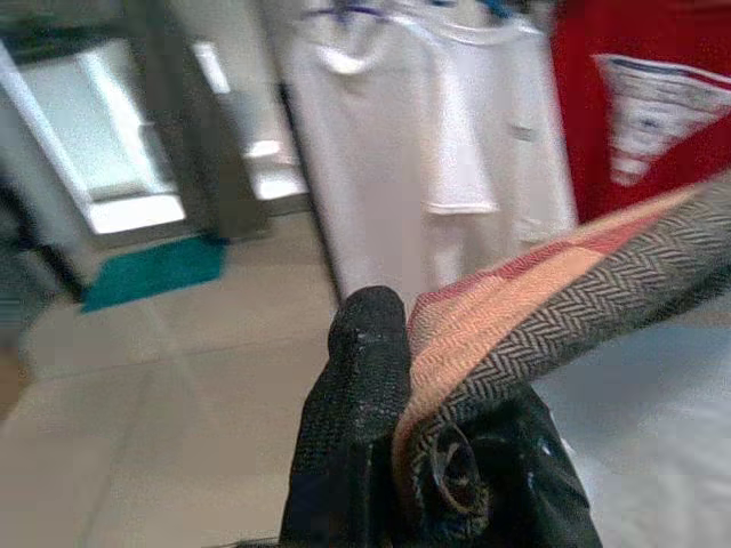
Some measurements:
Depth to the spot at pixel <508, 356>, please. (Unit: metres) 0.06 m
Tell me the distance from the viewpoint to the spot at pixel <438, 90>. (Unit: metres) 0.64 m
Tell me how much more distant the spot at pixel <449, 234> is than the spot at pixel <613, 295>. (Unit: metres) 0.71 m
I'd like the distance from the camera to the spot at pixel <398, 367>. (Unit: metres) 0.07 m
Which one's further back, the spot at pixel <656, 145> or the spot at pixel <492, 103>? the spot at pixel <656, 145>
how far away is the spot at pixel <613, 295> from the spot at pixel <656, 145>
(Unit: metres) 0.91 m
